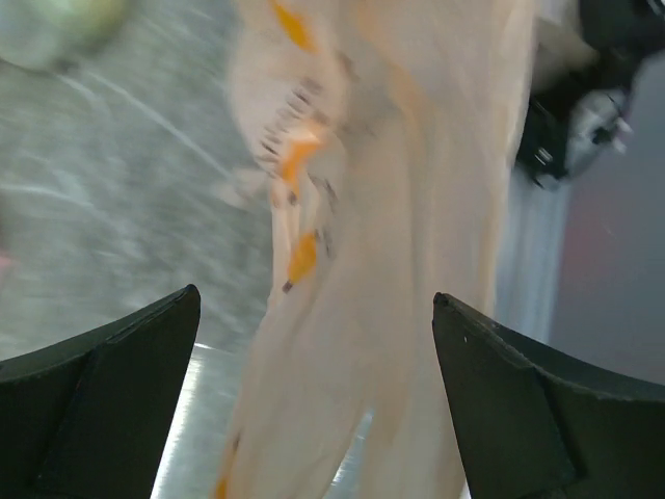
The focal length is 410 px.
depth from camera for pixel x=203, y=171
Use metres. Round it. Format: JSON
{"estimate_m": 0.39}

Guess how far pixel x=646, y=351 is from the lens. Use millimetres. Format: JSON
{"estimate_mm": 429}

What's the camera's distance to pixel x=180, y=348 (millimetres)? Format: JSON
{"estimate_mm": 133}

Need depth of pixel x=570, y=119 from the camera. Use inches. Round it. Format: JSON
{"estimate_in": 17}

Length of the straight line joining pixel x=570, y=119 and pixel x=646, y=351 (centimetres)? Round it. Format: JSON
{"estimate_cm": 26}

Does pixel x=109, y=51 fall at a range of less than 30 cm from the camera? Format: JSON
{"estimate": false}

